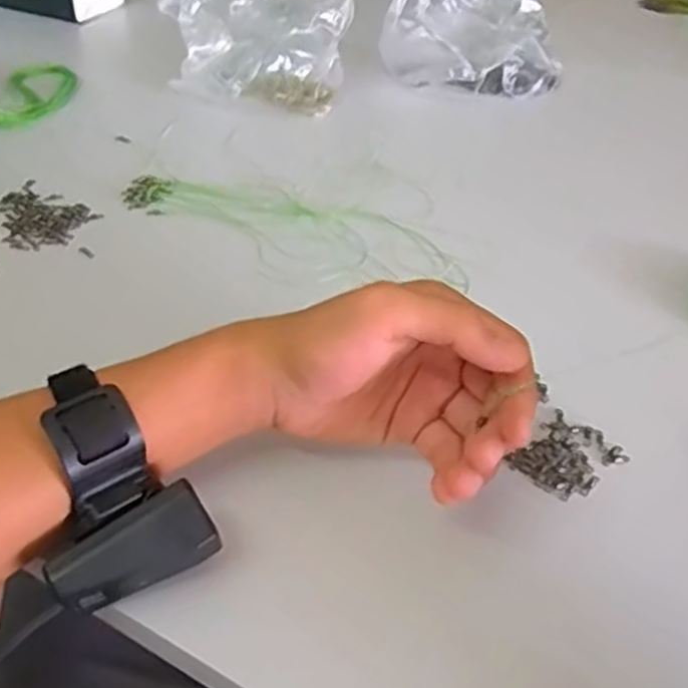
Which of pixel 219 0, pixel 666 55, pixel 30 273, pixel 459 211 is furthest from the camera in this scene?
pixel 666 55

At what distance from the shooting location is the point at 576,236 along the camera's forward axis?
1.890 feet

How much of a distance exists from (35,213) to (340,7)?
33.0 cm

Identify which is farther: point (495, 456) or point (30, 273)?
point (30, 273)

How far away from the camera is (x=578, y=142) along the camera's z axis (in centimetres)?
68.8

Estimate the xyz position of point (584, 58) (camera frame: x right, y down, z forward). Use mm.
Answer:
(254, -303, 806)

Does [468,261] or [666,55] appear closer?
[468,261]

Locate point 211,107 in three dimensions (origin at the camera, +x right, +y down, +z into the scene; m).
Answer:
(-0.122, -0.216, 0.671)

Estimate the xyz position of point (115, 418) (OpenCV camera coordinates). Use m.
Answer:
(-0.098, 0.032, 0.317)

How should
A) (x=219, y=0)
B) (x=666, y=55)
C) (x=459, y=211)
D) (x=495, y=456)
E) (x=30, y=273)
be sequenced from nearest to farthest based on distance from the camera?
(x=495, y=456) < (x=30, y=273) < (x=459, y=211) < (x=219, y=0) < (x=666, y=55)

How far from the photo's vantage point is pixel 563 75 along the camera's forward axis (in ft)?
2.512

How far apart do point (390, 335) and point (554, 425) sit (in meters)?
0.150

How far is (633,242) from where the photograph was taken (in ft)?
1.907

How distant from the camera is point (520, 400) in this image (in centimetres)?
31.7

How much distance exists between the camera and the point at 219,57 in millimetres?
674

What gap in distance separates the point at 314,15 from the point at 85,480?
1.653 ft

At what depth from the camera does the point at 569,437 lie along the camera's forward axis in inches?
16.29

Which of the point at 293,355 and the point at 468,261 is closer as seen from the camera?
the point at 293,355

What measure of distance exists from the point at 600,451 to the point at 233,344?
20.5 centimetres

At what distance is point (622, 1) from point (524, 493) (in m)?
0.795

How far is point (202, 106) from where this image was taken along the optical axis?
0.672 metres

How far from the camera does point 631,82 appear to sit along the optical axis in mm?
773

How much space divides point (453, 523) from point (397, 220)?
0.254m
